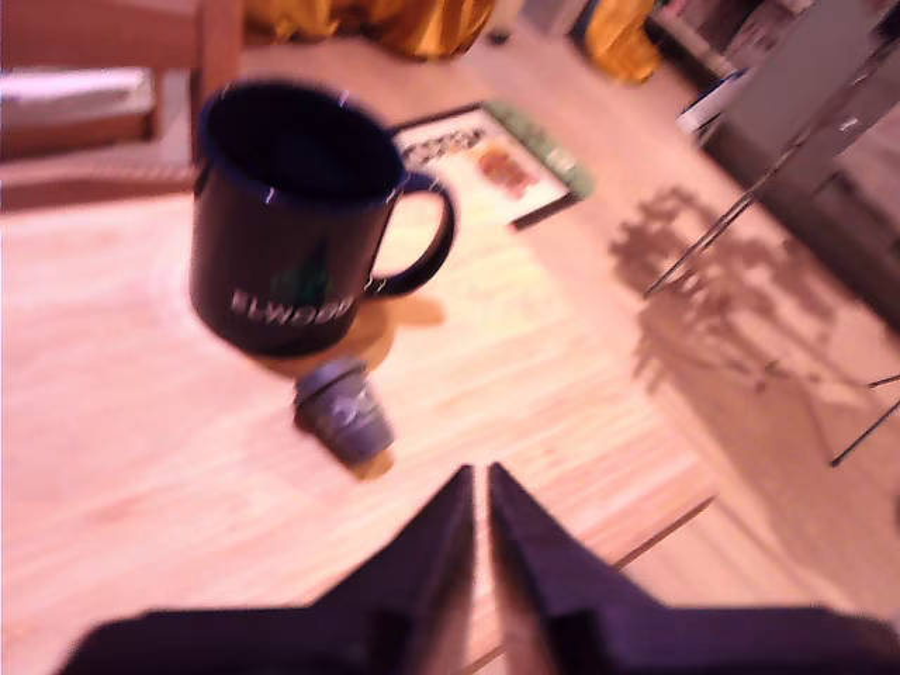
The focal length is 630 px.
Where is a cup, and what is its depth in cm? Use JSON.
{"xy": [296, 211], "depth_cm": 22.9}
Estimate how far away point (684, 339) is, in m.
1.532
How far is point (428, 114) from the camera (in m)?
1.704
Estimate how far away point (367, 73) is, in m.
1.719
